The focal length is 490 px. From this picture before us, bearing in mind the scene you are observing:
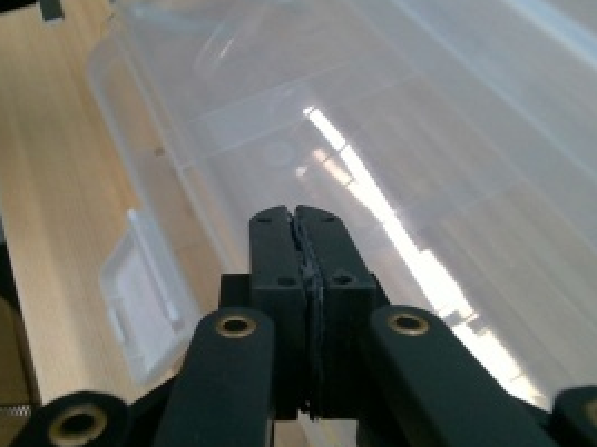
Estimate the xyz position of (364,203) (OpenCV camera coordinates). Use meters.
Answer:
(0.035, -0.011, 0.266)

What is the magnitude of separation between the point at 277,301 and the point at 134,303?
176mm

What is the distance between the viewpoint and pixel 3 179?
13.78 inches

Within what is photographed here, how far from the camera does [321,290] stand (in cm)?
8.1

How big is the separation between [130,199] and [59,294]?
84 millimetres

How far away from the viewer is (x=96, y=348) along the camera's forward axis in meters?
0.284

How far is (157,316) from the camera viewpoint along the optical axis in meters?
0.217

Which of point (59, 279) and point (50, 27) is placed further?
point (50, 27)

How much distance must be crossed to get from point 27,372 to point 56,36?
1.038ft

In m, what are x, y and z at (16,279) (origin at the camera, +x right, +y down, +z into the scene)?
(-0.188, 0.037, 0.307)

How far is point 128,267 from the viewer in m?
0.241

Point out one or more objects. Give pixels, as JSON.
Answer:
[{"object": "clear wall", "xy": [448, 167]}]

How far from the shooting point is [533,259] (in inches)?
10.25

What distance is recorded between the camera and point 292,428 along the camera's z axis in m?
0.265

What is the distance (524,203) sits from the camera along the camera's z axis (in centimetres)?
26.7

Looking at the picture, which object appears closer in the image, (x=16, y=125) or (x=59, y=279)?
(x=59, y=279)

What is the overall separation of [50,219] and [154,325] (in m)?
0.168

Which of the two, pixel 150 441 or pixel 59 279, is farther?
pixel 59 279
